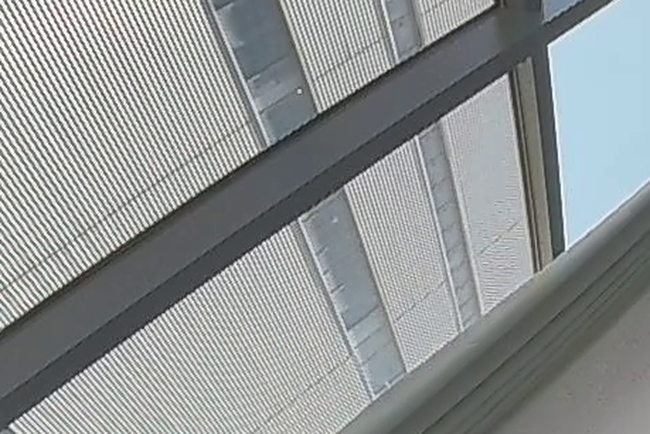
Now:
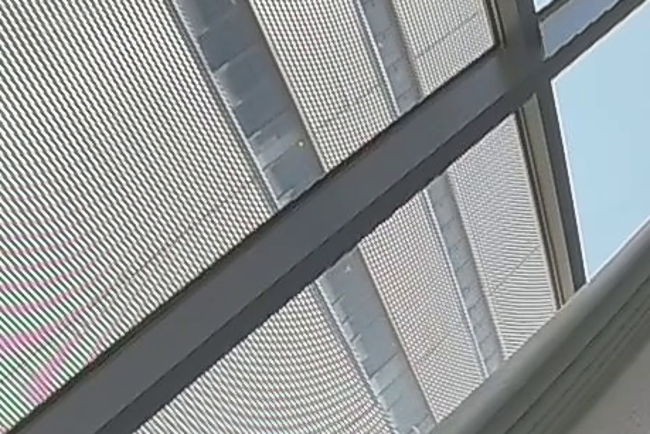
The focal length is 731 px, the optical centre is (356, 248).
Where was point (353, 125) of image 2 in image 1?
[351, 74]
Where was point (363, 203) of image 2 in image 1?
[348, 149]
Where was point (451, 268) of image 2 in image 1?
[437, 226]
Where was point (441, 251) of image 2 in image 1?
[428, 209]
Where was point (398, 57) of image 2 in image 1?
[405, 11]
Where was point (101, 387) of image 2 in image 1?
[75, 312]
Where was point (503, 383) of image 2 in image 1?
[474, 341]
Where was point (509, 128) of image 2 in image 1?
[501, 88]
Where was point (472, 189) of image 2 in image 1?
[463, 147]
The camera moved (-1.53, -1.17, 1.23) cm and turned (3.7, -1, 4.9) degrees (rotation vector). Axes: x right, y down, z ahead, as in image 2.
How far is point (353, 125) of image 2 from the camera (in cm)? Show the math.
Match in image 1: (351, 74)
Lens distortion: small
Corrected for the turn = (351, 74) rotated by (-3.7, 1, -4.9) degrees = (351, 124)
Parallax in x = 351 - 353 = -2 px, too small to triangulate
Depth ≈ 161.1 cm
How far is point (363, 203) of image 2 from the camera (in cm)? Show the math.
Match in image 1: (348, 149)
Lens distortion: small
Corrected for the turn = (348, 149) rotated by (-3.7, 1, -4.9) degrees = (354, 197)
Parallax in x = 354 - 363 = -9 px, too small to triangulate
Depth ≈ 154.2 cm
